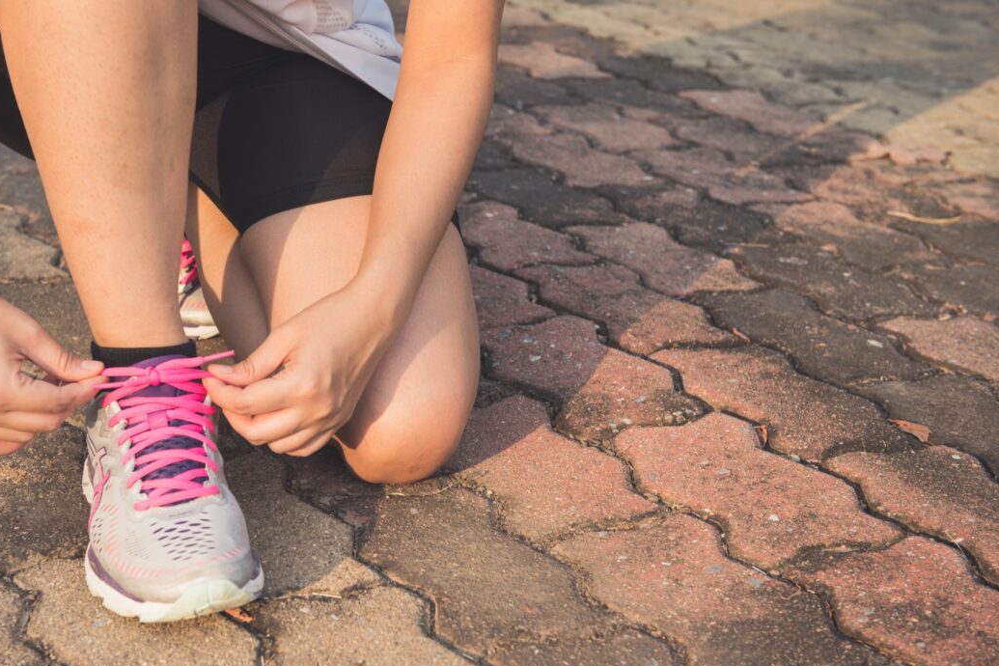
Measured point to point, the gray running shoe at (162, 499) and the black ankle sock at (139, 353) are 0.1m apart.
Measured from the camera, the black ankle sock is 1.2m away.
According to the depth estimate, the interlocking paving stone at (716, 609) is 1.2m from the camera.
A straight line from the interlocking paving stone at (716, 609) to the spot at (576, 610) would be 0.1m long.
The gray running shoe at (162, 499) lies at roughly 1.2m from the camera.
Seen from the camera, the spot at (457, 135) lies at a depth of 1.3m.
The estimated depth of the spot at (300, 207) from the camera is 1.4m.
